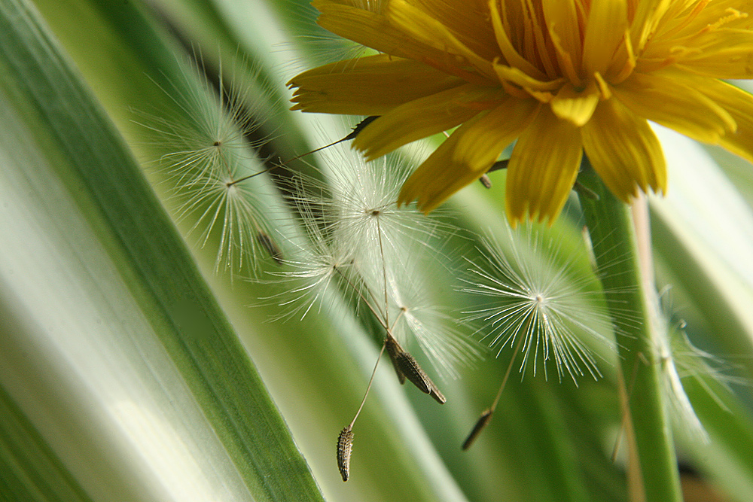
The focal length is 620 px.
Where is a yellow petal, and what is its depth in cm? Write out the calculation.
Location: (367, 86)
Endpoints: (295, 92), (461, 80)
Size in pixels = √((461 − 295)² + (92 − 80)²) = 166 px
True size ≈ 1.1 cm
Depth = focal length × true size / size in pixels = 620 × 1.1 / 166 = 4.1 cm
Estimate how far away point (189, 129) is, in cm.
5.4
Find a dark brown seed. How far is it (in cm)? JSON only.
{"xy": [412, 369], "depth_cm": 4.5}
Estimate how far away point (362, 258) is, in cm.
5.4
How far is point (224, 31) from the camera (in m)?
0.06
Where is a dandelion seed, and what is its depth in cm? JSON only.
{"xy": [536, 312], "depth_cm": 5.0}
